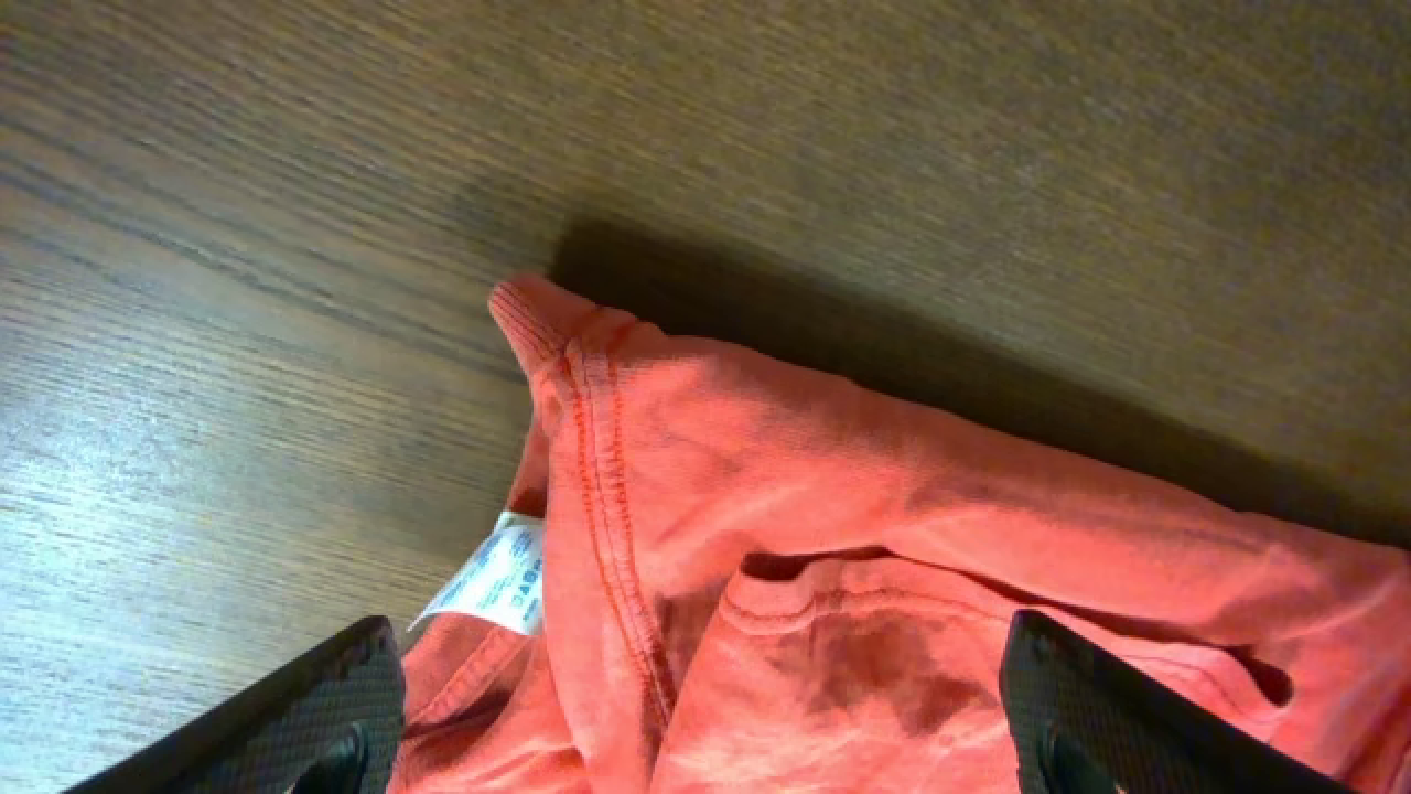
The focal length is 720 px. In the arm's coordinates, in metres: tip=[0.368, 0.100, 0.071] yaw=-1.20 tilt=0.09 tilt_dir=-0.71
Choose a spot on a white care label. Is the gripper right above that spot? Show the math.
White care label: pixel (492, 592)
Where the gripper would land: (684, 459)
Offset right in the picture: about -0.043 m
Offset up in the picture: about -0.035 m
Picture right, in the arm's axes = (cos(yaw), sin(yaw)) = (cos(-1.20), sin(-1.20)) = (0.362, -0.932)
Picture up, in the arm's axes = (-sin(yaw), cos(yaw)) = (0.932, 0.362)
Move = offset right * picture right + offset up * picture up = -0.043 * (0.362, -0.932) + (-0.035) * (0.932, 0.362) = (-0.048, 0.027) m
Target = tip + move = (0.368, 0.100) + (-0.048, 0.027) = (0.320, 0.127) m
Length of the move = sqrt((-0.048)^2 + 0.027^2) = 0.055 m
Lined up (within 0.02 m)? 0.055 >= 0.02, so no
